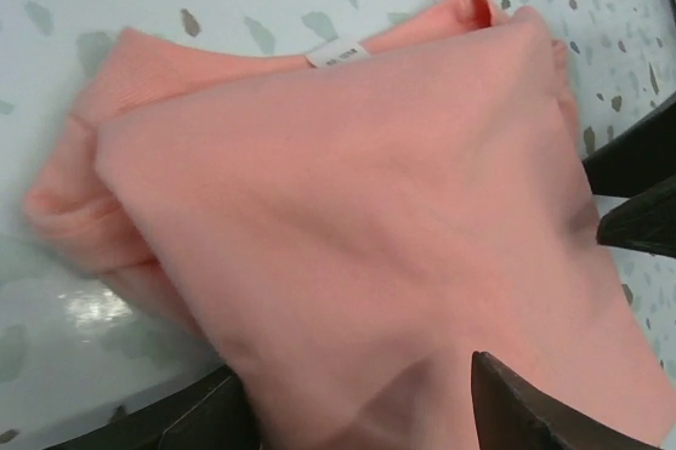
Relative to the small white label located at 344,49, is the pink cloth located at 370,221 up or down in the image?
Down
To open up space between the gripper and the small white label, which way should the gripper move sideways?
Right
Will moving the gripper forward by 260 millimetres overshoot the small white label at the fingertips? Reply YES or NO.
YES
